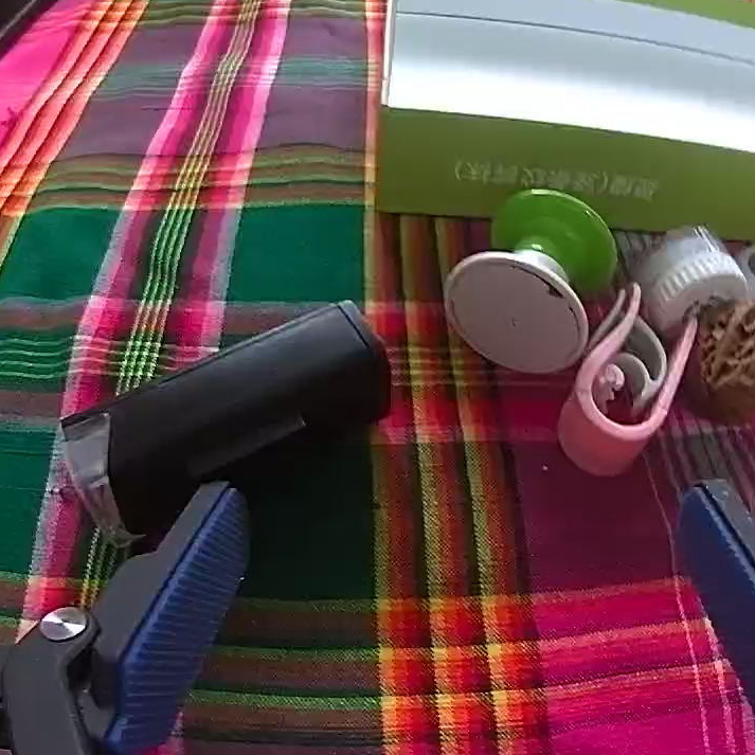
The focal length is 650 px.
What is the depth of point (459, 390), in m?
0.154
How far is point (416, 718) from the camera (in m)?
0.104
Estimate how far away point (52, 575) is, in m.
0.110
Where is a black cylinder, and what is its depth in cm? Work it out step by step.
Position in the image: (243, 411)
Opposite edges: (202, 358), (251, 468)
Size in pixels = sqrt((251 - 202)**2 + (468 - 358)**2) = 120 px
Physical size ~ 2.4 cm
Distance = focal length * physical size / size in pixels = 650 * 2.4 / 120 = 13.0 cm
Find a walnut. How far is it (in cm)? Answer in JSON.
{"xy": [744, 359], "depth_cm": 14.1}
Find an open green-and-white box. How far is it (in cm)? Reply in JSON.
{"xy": [632, 92], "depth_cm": 25.6}
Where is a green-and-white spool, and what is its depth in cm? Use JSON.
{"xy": [532, 285], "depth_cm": 13.8}
